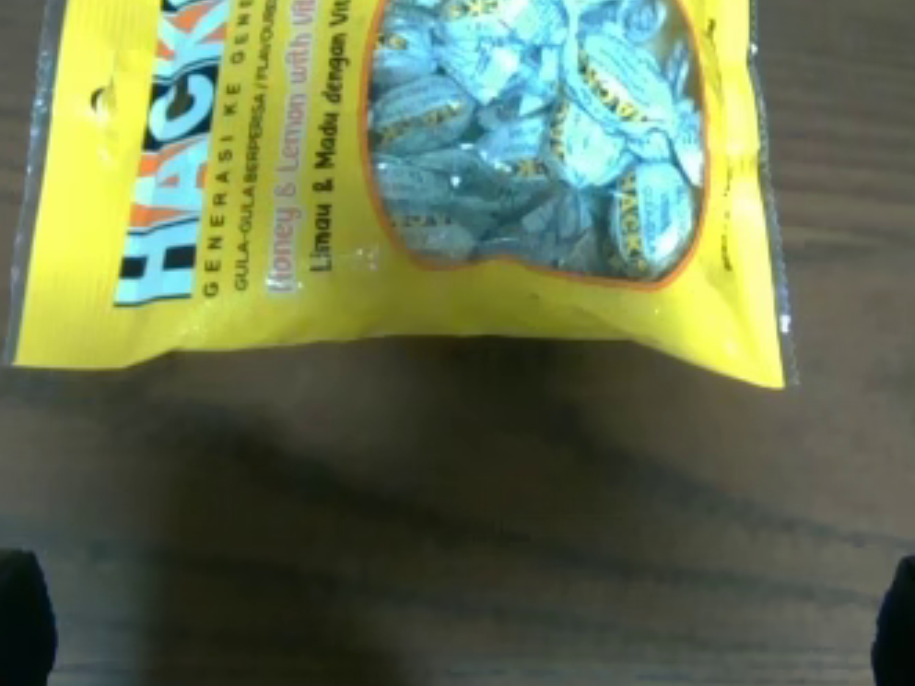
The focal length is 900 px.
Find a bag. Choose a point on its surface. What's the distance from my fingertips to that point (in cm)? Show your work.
Where the fingertips would meet: at (448, 601), depth: about 9.5 cm
Bag: at (380, 139), depth: about 18.6 cm
Forward = object depth - fingertip depth = 18.6 - 9.5 = 9.1 cm
Right of the fingertips: about -1.5 cm
Down from the fingertips: about -6.3 cm
Total distance = sqrt(forward^2 + right^2 + down^2) = sqrt(9.1^2 + (-1.5)^2 + (-6.3)^2) = 11.2 cm
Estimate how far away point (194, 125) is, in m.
0.195
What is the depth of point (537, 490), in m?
0.198
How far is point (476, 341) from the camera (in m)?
0.209
